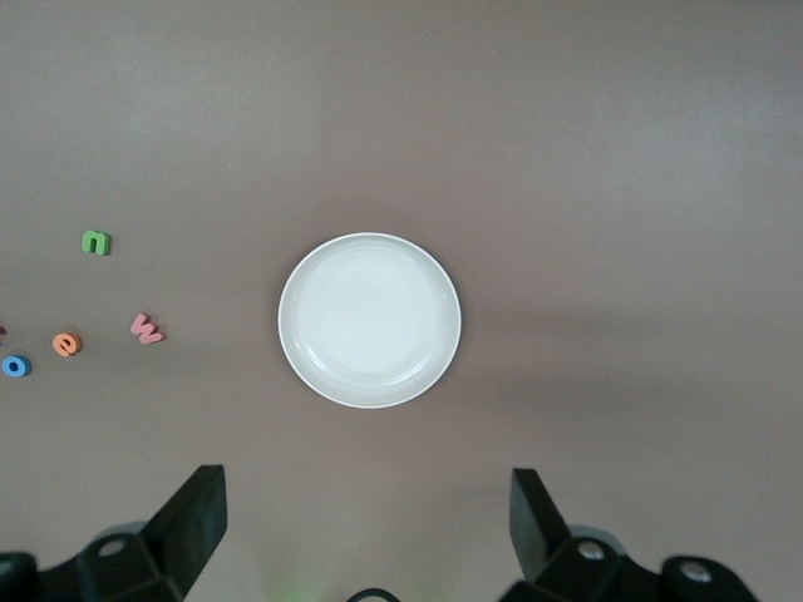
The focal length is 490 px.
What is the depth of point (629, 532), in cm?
62.2
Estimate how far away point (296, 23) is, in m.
0.48
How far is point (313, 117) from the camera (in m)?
0.50
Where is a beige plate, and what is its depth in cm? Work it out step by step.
Location: (369, 320)
Opposite edges: (277, 320), (461, 320)
Span in the image = 461 - 277 = 184 px
Real span: about 20.0 cm
Depth = focal length * real span / span in the image = 490 * 20.0 / 184 = 53.3 cm
